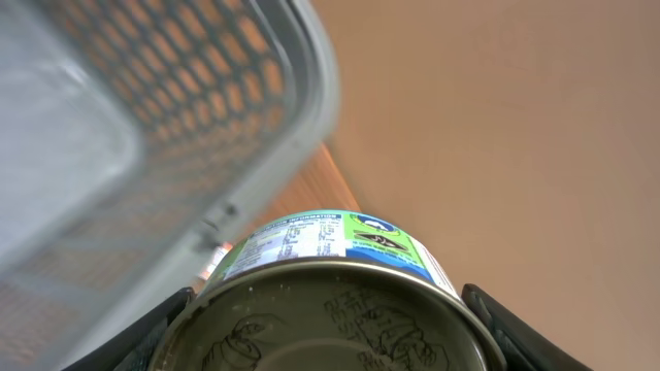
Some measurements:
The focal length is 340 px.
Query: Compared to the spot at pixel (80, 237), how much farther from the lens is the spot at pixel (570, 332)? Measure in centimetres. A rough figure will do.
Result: Around 34 centimeters deeper.
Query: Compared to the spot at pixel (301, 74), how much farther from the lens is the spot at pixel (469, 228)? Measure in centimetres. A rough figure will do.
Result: Around 41 centimeters deeper.
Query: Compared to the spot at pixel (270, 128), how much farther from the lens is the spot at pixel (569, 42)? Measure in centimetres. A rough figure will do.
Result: Around 17 centimeters deeper.
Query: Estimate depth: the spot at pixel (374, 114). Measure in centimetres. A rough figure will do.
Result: The camera is 61 centimeters from the spot at pixel (374, 114).
